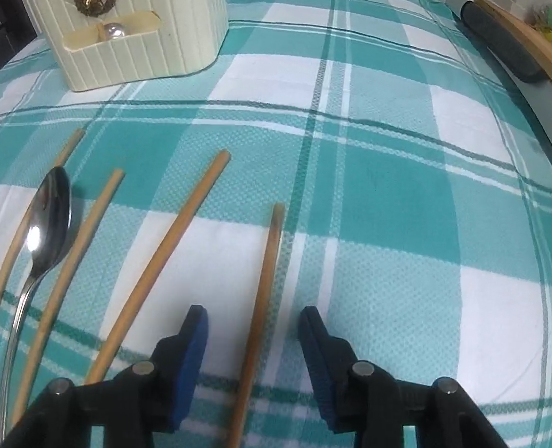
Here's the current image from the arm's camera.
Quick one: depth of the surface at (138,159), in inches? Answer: 6.6 in
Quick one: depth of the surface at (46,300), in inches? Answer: 4.7 in
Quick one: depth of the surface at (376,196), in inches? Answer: 6.1 in
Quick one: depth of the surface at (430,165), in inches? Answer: 6.7 in
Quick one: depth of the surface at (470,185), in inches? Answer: 6.5 in
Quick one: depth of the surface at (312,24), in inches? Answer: 10.7 in
